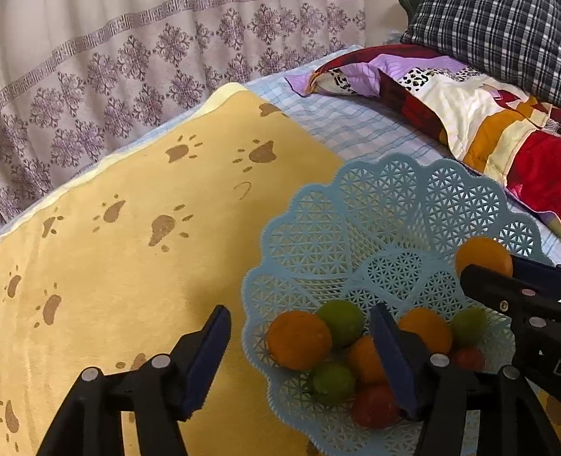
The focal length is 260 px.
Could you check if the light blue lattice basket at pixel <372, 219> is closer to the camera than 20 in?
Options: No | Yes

Yes

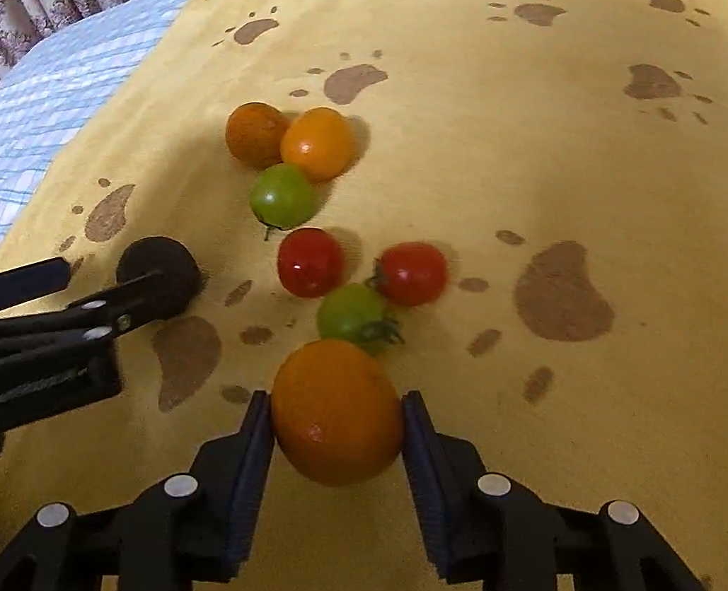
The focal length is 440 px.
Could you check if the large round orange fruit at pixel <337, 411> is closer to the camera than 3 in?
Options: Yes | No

No

